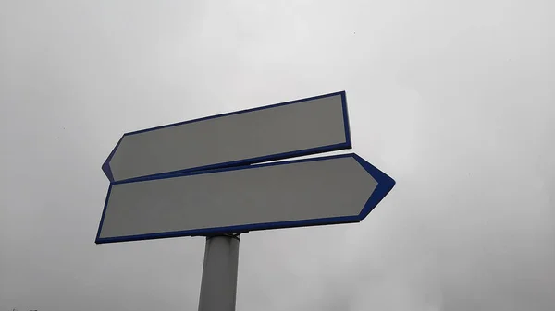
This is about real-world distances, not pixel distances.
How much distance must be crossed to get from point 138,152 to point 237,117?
65cm

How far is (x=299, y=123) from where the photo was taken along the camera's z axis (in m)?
2.02

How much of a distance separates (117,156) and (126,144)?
0.09 meters

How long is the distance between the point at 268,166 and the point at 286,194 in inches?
7.2

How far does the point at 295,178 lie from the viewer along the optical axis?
1.83m

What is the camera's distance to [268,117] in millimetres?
2088

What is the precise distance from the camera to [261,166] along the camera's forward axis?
191 centimetres

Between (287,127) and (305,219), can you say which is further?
(287,127)

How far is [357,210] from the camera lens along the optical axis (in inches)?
66.1

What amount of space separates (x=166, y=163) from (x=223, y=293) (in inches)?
32.2

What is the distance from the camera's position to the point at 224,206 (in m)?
1.86

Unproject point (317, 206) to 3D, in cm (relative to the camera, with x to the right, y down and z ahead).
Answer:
(19, 23, 174)

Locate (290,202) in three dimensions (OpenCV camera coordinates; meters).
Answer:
(0.06, 0.22, 1.77)

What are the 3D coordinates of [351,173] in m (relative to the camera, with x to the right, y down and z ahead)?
(0.35, 0.09, 1.79)

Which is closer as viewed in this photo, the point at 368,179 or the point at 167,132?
the point at 368,179

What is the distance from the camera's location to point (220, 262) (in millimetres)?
1805

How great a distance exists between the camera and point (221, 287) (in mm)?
1752

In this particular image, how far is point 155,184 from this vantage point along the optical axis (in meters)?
2.04

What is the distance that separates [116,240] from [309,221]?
104 centimetres

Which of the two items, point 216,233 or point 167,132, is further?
point 167,132

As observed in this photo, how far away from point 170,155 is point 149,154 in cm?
16
